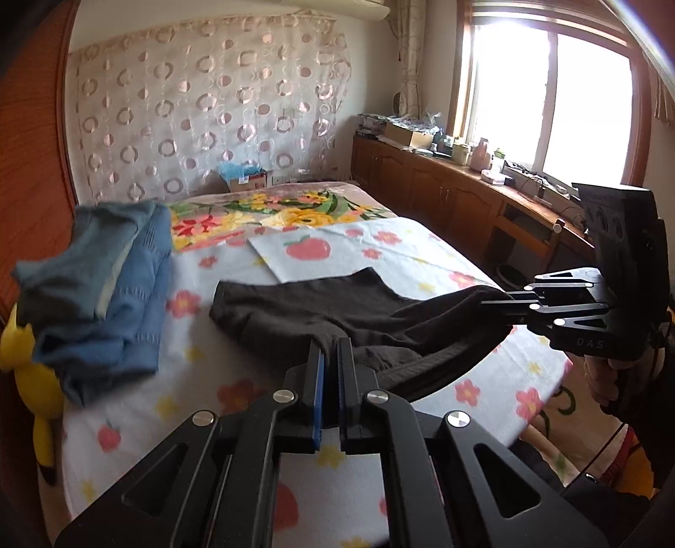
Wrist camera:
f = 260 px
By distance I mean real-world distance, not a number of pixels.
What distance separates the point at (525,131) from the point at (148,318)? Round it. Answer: 7 feet
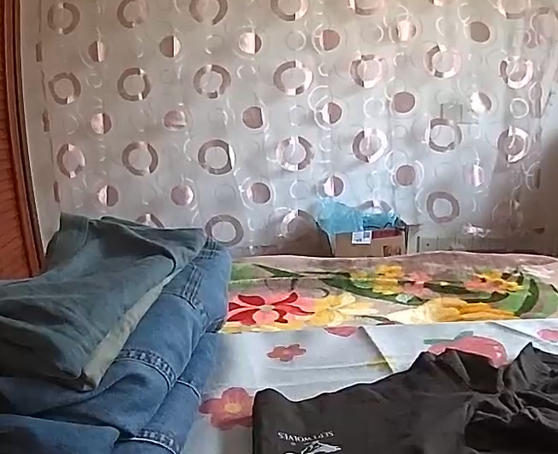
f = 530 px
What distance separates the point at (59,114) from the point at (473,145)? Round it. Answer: 6 feet
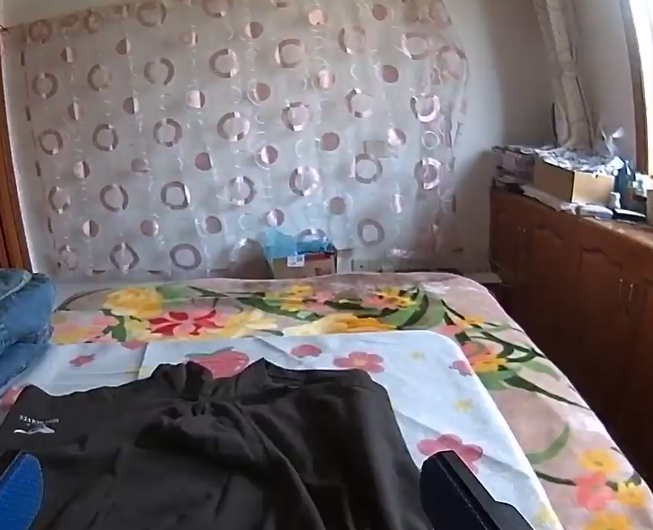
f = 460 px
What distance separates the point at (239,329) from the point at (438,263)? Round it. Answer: 4 feet
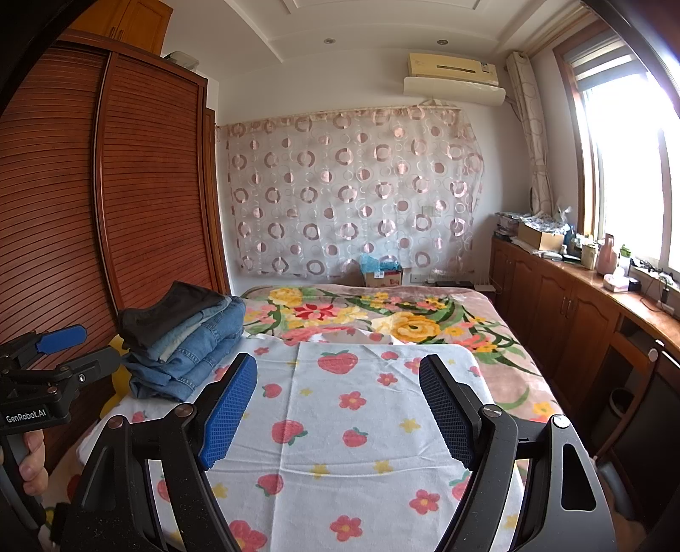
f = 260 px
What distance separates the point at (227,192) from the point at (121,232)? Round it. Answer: 5 feet
